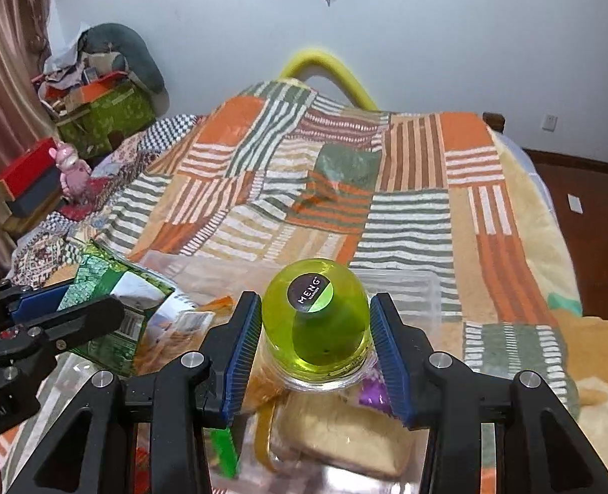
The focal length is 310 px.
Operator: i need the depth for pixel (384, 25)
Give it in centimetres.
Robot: Around 109.0 centimetres
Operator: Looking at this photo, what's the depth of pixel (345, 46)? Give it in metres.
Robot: Around 1.205 metres
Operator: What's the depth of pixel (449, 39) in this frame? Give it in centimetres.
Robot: Around 105.7 centimetres
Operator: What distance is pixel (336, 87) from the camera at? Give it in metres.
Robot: Around 1.361 metres
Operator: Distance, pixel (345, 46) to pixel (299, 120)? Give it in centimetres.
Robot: Around 86.0 centimetres
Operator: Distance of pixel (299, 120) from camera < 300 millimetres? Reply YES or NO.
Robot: NO
